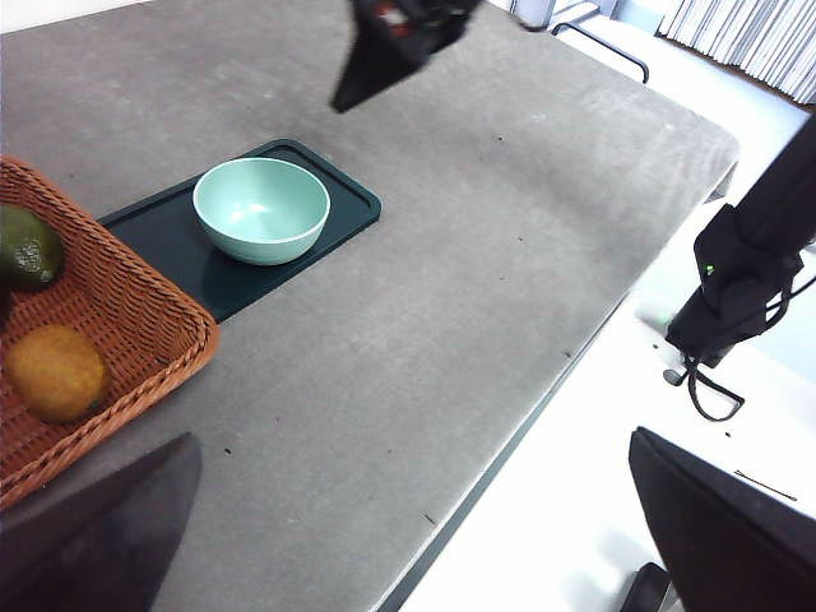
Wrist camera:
**Question:** The wicker basket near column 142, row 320, left of the hand or right of it?
**Answer:** left

**Question:** Whether the orange-brown fruit is to the gripper's right. (yes/no)
**Answer:** no

**Question:** In the direction the fingers point, how far is the wicker basket ahead of the jaws?
**Answer:** about 31.9 cm

**Question:** How far past the fingertips, in the pointing direction, is the orange-brown fruit?
**Answer:** about 24.6 cm

